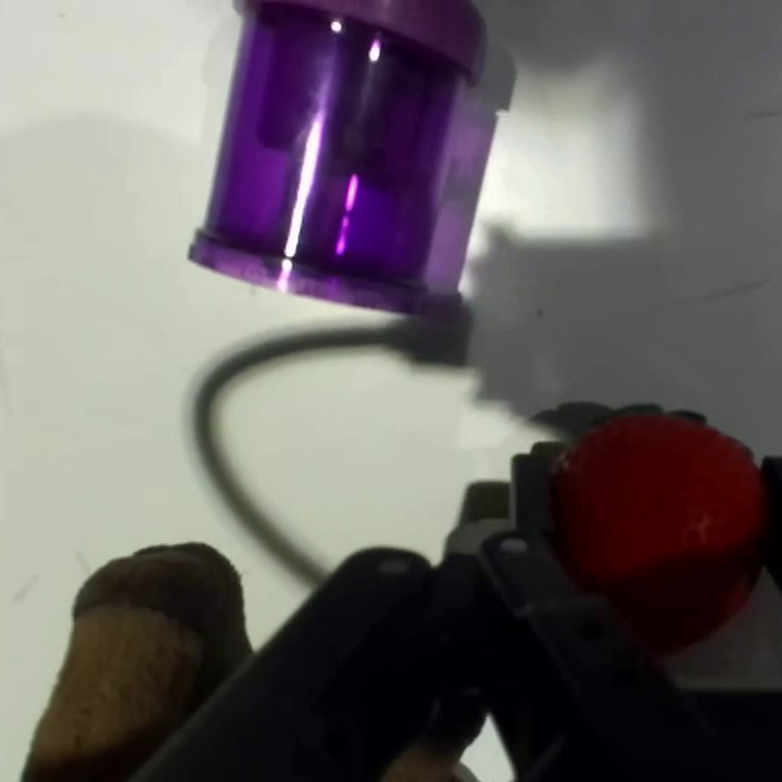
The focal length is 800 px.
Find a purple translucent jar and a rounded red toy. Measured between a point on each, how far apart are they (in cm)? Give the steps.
Purple translucent jar: at (347, 163), depth: about 14.0 cm
Rounded red toy: at (652, 509), depth: about 14.6 cm
Gap across the image: about 8.2 cm
Depth gap = 14.6 - 14.0 = 0.6 cm
Total distance = sqrt(gap across the image^2 + depth gap^2) = sqrt(8.2^2 + 0.6^2) = 8.2 cm
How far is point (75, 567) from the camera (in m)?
0.200
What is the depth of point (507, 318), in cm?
18.4
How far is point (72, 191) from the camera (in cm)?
18.2
